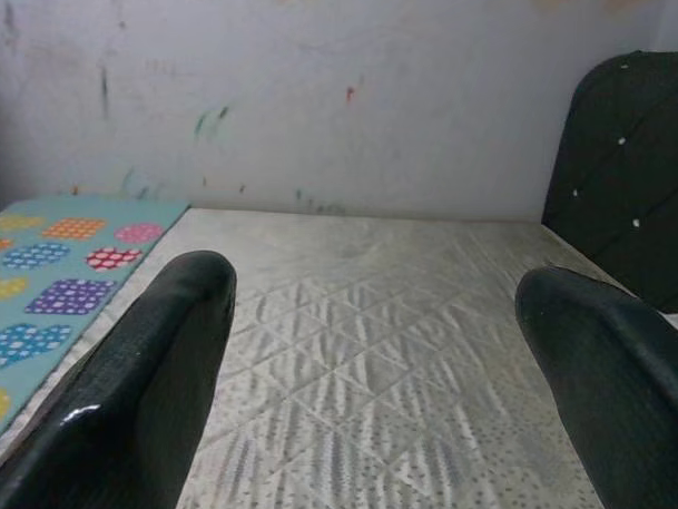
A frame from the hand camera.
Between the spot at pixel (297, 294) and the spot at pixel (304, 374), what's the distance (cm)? 26.1 cm
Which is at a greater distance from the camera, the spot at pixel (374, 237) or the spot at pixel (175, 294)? The spot at pixel (374, 237)
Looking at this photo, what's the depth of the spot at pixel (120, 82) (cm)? 130.1 cm
